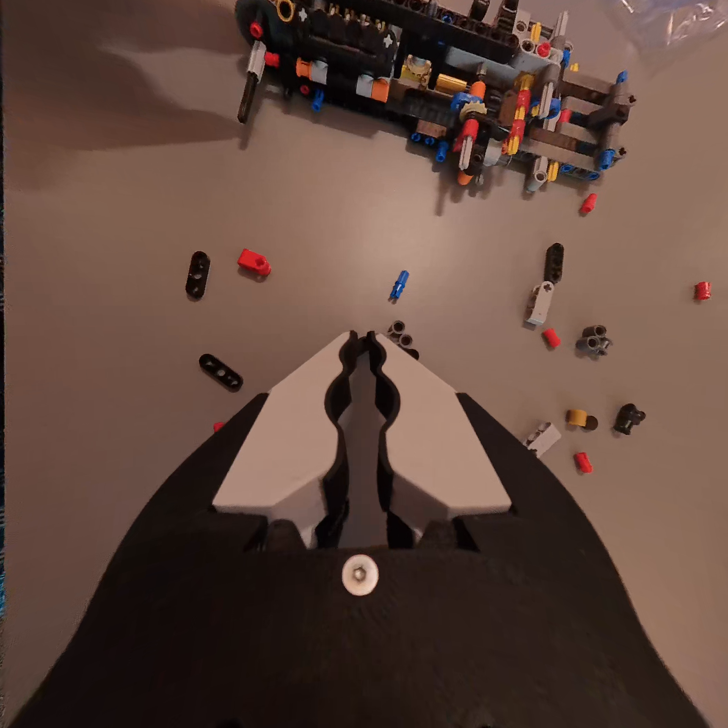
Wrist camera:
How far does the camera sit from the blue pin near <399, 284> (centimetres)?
16.1cm
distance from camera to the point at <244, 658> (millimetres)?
41mm
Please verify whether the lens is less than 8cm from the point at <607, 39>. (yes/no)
no
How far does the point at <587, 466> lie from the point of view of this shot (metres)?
0.160m
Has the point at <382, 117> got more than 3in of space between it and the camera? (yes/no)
yes
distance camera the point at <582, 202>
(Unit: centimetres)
18.1cm
